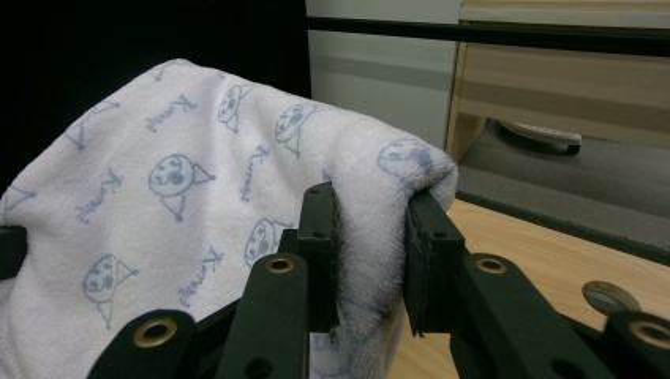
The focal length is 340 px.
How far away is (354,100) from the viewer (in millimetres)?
1614

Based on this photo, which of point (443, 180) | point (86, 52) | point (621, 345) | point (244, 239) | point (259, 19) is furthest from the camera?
point (259, 19)

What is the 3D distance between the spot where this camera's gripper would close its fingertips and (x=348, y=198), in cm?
1.9

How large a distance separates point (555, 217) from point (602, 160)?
561mm

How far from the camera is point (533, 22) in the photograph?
3.620 feet

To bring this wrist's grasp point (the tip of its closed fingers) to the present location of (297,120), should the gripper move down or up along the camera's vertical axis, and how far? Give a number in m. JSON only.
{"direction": "up", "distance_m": 0.033}

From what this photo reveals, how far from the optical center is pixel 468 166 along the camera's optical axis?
1.616 metres

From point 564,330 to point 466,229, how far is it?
1.406 feet

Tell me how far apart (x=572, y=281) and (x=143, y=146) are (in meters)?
0.433

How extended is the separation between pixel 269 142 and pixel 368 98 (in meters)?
1.486

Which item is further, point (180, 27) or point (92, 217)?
point (180, 27)

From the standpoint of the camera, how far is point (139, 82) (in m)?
0.171

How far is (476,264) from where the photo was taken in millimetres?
71

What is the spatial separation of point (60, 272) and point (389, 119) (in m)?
1.512

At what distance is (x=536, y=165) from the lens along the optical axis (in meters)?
1.593

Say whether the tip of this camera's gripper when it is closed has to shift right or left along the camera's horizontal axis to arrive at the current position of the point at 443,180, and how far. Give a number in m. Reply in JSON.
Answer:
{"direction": "right", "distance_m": 0.022}

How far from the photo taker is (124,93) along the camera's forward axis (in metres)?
0.166

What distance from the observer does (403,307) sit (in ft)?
0.303

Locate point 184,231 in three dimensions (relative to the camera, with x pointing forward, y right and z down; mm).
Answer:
(142, -62, 18)

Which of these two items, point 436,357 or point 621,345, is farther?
point 436,357

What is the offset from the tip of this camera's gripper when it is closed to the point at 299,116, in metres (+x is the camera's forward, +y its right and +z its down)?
(0.023, -0.023, -0.035)

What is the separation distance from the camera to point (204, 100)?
17.2 cm

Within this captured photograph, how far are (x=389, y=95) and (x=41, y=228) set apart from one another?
1475 millimetres

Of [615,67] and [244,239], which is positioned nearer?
[244,239]

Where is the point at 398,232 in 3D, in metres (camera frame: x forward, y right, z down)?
(0.088, 0.017, 0.011)

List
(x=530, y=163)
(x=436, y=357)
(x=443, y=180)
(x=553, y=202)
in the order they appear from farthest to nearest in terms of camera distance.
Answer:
(x=530, y=163)
(x=553, y=202)
(x=436, y=357)
(x=443, y=180)

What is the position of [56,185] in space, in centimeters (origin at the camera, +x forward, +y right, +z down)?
(14.6, -12.0, -0.2)
